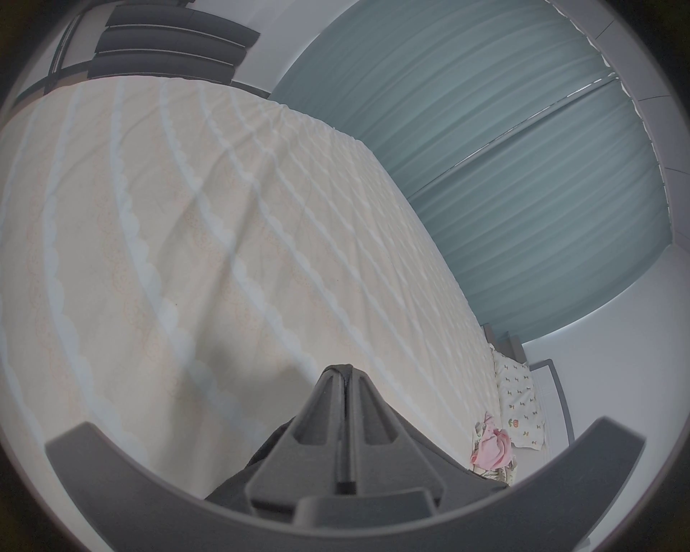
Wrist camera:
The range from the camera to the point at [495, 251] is 1168 mm.
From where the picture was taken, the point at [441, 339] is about 448 mm away.
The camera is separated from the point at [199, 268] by 131 mm.
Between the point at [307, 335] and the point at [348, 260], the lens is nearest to the point at [307, 335].
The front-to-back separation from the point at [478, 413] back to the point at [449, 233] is 832 mm.
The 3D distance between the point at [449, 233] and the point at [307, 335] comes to 1434 mm.
